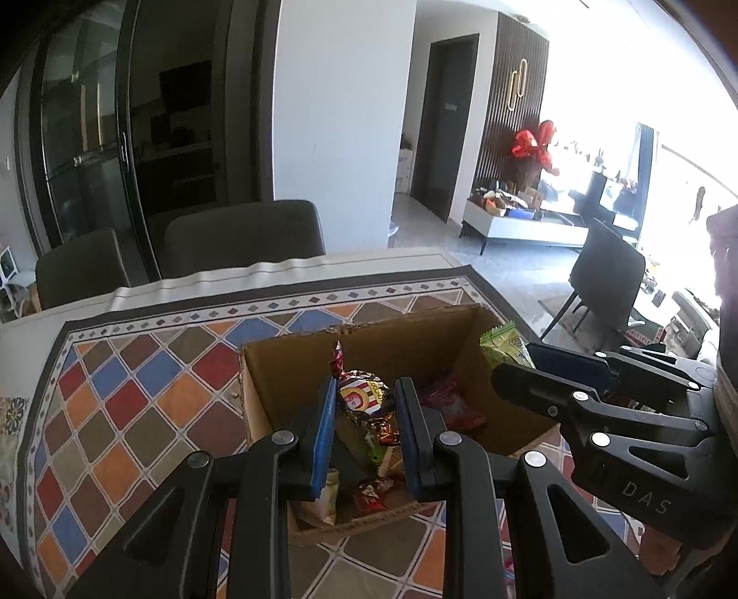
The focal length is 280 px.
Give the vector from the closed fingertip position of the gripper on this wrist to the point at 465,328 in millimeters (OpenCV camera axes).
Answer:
(107, -18, 158)

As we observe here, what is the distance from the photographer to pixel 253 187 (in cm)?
121.6

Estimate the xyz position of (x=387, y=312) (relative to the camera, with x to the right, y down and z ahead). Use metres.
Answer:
(0.038, -0.001, 0.489)

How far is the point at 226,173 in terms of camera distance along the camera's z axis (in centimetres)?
122.7

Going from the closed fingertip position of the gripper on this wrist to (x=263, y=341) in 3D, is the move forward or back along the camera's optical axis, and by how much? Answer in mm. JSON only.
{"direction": "forward", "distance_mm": 79}

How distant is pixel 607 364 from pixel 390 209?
4.716 feet

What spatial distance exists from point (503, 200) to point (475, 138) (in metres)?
0.632

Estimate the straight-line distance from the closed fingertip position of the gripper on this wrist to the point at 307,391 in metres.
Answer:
0.153

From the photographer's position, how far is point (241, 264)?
58.0cm

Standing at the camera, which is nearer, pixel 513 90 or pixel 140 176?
pixel 513 90

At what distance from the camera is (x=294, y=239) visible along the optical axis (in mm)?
609

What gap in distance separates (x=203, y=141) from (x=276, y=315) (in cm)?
305.6

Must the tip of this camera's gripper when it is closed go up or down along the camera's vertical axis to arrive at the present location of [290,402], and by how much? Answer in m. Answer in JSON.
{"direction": "down", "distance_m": 0.056}

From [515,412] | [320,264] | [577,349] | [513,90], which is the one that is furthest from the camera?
[513,90]

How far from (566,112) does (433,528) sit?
344.7 centimetres

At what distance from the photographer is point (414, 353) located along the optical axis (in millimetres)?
284

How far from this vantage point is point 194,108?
6.703ft

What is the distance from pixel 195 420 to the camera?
294 millimetres

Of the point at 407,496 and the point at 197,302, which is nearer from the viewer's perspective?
the point at 407,496

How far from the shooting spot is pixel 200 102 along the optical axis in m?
2.021

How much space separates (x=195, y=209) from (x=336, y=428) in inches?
127.97

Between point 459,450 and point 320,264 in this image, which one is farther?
point 320,264

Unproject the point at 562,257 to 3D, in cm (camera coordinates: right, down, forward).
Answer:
(223.8, -63.5, 260.5)

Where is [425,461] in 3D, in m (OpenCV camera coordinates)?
(0.018, 0.043, 0.073)

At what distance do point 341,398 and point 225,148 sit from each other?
150.5 cm

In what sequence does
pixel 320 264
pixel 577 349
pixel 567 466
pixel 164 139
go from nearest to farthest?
pixel 567 466 → pixel 320 264 → pixel 577 349 → pixel 164 139

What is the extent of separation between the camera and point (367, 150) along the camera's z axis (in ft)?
3.844
